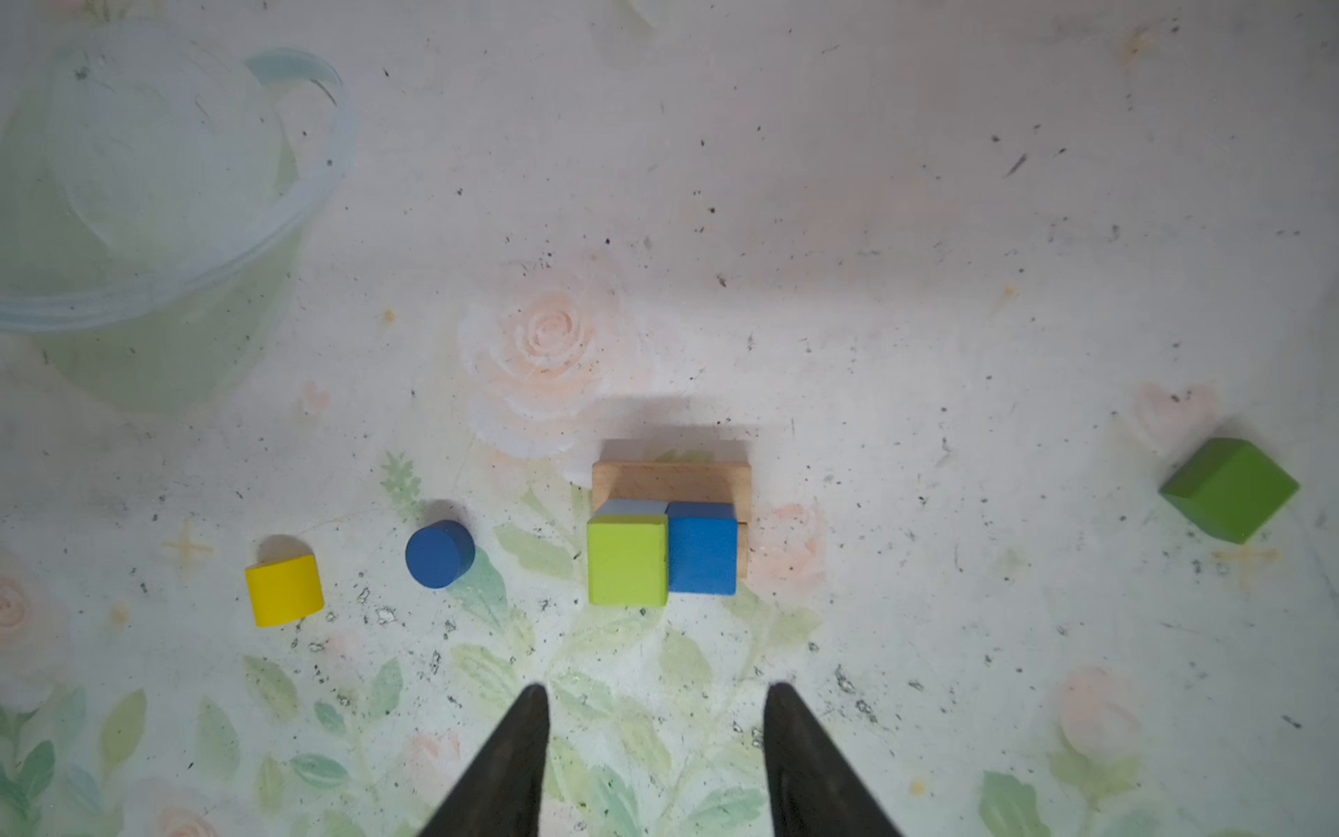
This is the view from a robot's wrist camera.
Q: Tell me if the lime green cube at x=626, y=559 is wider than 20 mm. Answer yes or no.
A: yes
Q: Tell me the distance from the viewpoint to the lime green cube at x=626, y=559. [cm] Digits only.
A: 17.9
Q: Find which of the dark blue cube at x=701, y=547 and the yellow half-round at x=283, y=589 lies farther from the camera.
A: yellow half-round
